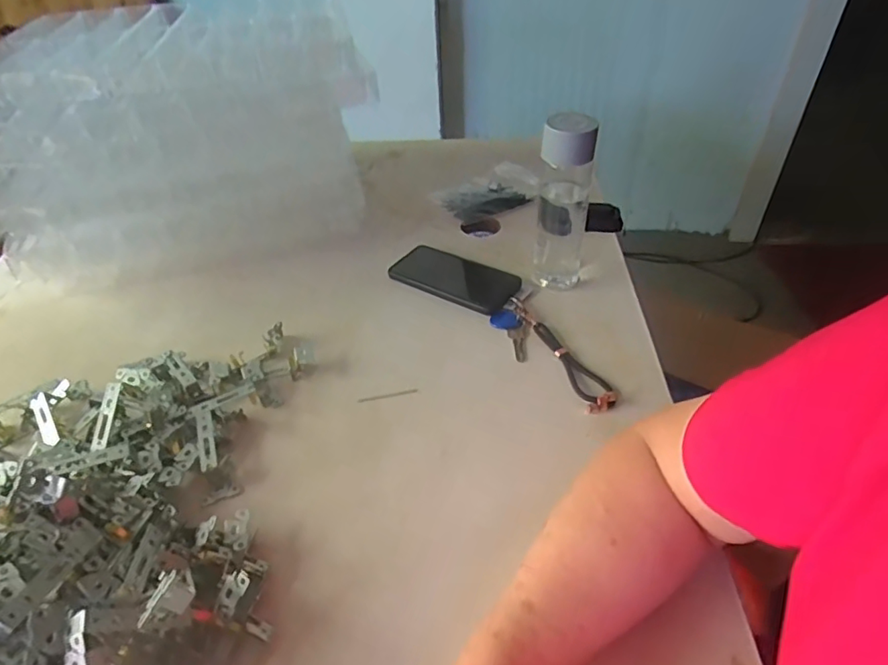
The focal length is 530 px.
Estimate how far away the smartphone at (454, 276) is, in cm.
68.0
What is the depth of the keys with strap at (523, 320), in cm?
57.3
